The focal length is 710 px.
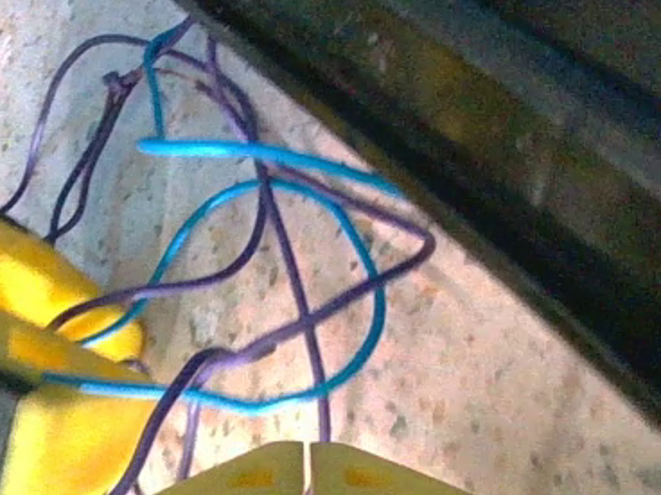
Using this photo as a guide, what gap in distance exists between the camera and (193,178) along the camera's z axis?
0.147 meters

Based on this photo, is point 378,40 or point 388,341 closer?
point 378,40

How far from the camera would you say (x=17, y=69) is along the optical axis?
19.6 cm

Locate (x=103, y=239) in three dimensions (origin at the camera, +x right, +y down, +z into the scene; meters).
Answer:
(-0.053, -0.002, 0.163)

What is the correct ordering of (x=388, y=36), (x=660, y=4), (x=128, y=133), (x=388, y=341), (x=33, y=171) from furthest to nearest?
(x=33, y=171) > (x=128, y=133) > (x=388, y=341) > (x=660, y=4) > (x=388, y=36)

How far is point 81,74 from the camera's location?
176mm

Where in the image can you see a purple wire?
[293, 329]

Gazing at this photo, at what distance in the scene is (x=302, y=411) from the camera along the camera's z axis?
0.405 ft

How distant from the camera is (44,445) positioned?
0.318ft

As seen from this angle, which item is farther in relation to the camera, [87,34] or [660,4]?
[87,34]

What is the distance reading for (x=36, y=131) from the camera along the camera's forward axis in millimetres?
185

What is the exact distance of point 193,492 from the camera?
77 millimetres

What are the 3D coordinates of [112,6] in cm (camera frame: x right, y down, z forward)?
(-5.5, -6.1, 17.2)

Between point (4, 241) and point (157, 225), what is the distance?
0.031 metres

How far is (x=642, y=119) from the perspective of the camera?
5.4 centimetres

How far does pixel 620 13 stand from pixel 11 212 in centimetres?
15.8

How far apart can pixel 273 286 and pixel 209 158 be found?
33mm

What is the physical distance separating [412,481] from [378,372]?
37 mm
